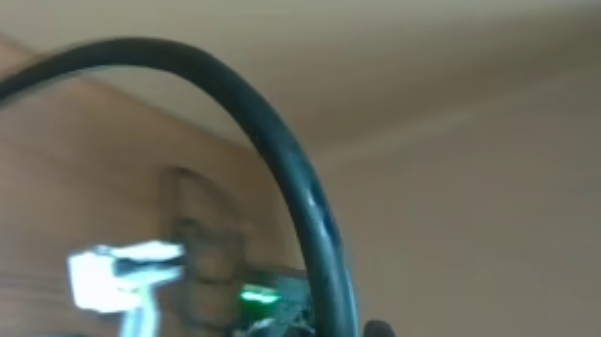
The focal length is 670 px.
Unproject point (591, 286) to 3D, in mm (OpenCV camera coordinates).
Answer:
(383, 156, 858)

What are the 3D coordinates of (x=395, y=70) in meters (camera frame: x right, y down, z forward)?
(0.123, -0.126, 0.840)

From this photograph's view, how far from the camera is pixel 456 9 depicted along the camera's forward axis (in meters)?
0.723

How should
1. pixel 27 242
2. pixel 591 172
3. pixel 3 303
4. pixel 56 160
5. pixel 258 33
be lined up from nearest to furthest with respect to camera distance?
pixel 3 303, pixel 27 242, pixel 56 160, pixel 258 33, pixel 591 172

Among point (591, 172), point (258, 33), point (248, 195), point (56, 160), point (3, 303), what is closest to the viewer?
point (3, 303)

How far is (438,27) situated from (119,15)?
1.162 ft

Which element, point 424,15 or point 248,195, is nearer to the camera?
point 424,15

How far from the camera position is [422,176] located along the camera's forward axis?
3.260 ft

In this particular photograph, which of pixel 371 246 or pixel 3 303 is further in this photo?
pixel 371 246

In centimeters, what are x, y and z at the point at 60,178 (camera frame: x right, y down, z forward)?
(-23.0, 0.9, 65.6)

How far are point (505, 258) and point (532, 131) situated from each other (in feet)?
0.602

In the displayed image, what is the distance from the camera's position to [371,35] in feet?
2.469

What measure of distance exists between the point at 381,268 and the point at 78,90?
0.509 metres

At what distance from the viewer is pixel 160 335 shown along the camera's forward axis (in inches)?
28.30

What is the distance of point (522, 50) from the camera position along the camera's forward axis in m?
0.848

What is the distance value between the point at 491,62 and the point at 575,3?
141mm

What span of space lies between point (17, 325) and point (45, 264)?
0.205ft

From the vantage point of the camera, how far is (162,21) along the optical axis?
0.662 meters

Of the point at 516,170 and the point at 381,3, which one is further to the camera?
the point at 516,170

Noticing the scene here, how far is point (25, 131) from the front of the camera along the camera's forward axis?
0.632 m

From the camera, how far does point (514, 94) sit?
948 mm

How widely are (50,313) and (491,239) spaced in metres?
0.587

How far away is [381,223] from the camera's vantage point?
1.010 meters
